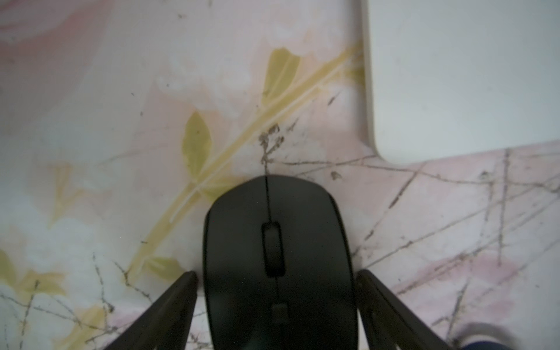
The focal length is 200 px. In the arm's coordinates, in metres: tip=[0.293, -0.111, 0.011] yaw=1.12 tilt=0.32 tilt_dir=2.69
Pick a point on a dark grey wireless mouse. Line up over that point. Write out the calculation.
Dark grey wireless mouse: at (278, 257)
Spot straight below the gripper: (276, 281)
Gap right in the image ~ 0.001 m
Gap up in the image ~ 0.019 m
Image right, in the arm's axes = (cos(yaw), sin(yaw)) = (cos(1.12), sin(1.12)) = (0.436, 0.900)
Image up, in the arm's axes = (-sin(yaw), cos(yaw)) = (-0.900, 0.436)
Move = gap right * image right + gap up * image up = 0.001 * (0.436, 0.900) + 0.019 * (-0.900, 0.436) = (-0.017, 0.009) m
New position = tip + move = (0.293, -0.111) + (-0.017, 0.009) = (0.276, -0.102) m
Length of the move = sqrt((-0.017)**2 + 0.009**2) = 0.019 m
Already lined up (within 0.02 m)? 0.019 < 0.02, so yes
